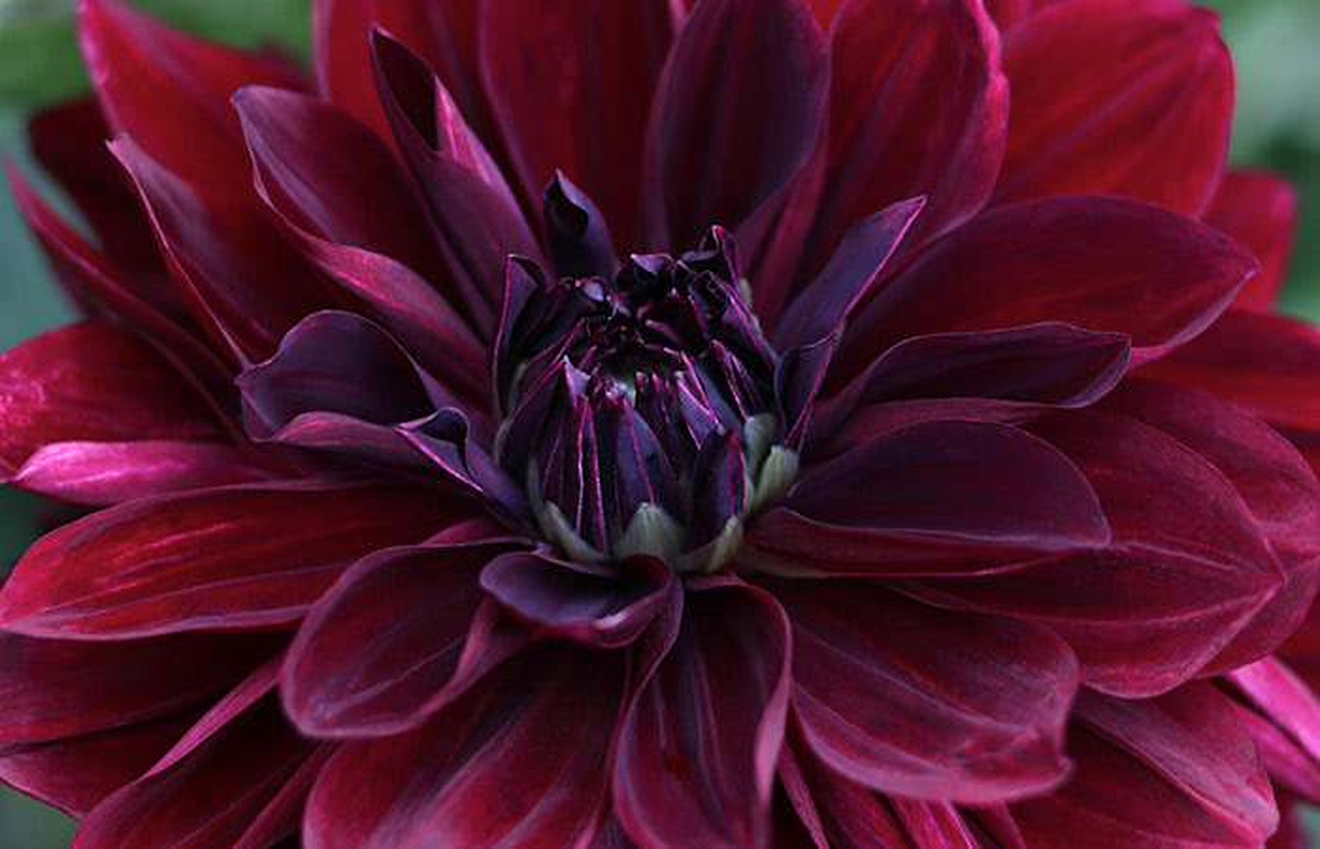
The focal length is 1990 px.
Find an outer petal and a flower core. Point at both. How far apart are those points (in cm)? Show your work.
Outer petal: pixel (1051, 249), depth ≈ 20.0 cm
Flower core: pixel (643, 408), depth ≈ 19.3 cm
Gap in the image plane ≈ 4.4 cm
Depth gap = 20.0 − 19.3 = 0.7 cm
Distance = √(gap in the image plane² + depth gap²) = √(4.4² + 0.7²) = 4.5 cm
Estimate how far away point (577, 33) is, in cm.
21.3
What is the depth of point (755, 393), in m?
0.197
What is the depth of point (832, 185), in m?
0.214
